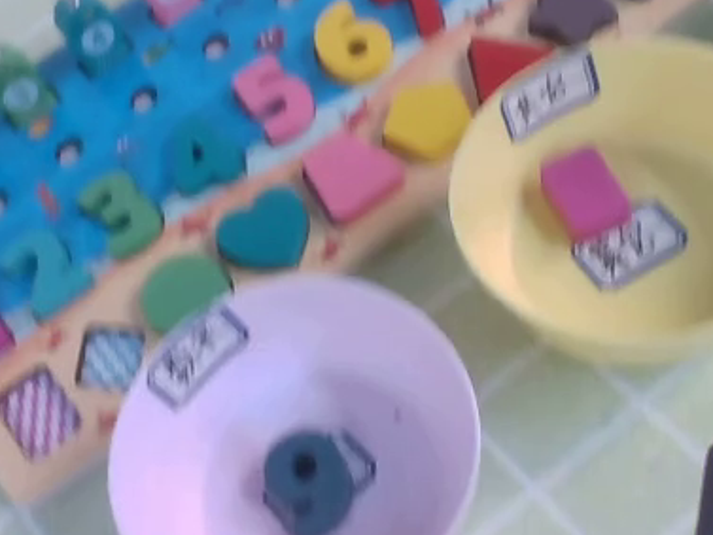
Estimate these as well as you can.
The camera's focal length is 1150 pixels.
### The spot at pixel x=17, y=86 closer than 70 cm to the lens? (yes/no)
Yes

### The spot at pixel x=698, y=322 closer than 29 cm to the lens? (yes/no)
No

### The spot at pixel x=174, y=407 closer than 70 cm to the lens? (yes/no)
Yes

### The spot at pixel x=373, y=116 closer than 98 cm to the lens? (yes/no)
Yes

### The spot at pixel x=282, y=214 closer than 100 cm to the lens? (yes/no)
Yes

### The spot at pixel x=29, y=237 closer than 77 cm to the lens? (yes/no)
Yes

